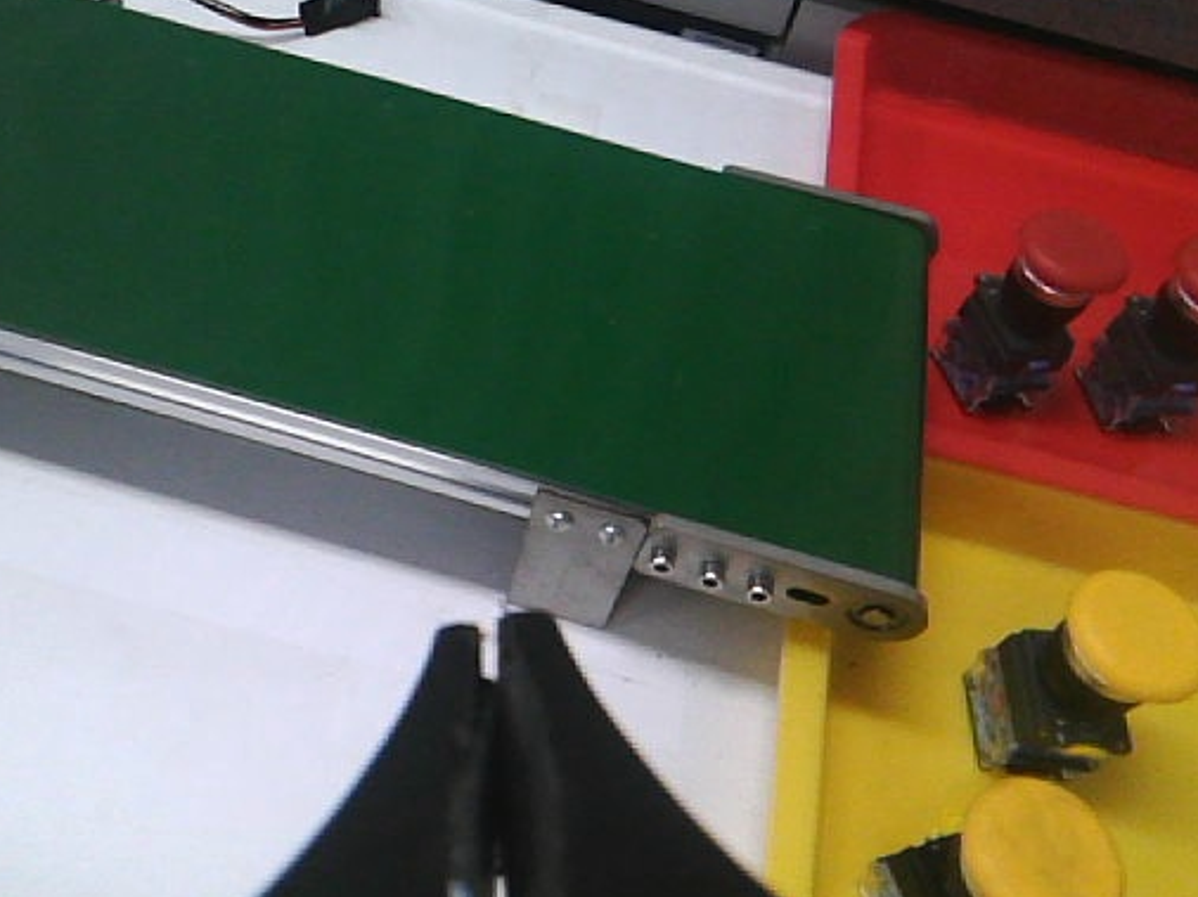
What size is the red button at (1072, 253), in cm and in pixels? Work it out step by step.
Real size ~ 3.5 cm
Opposite edges: (1019, 253), (1125, 253)
Apparent size = 1125 - 1019 = 106 px
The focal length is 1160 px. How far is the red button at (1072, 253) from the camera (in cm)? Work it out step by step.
Depth = focal length * real size / apparent size = 1160 * 3.5 / 106 = 38.3 cm
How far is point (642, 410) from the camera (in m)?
0.349
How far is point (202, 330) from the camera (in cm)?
34.8
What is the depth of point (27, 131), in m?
0.387
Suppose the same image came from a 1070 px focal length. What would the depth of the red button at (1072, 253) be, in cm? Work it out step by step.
Depth = focal length * real size / apparent size = 1070 * 3.5 / 106 = 35.3 cm
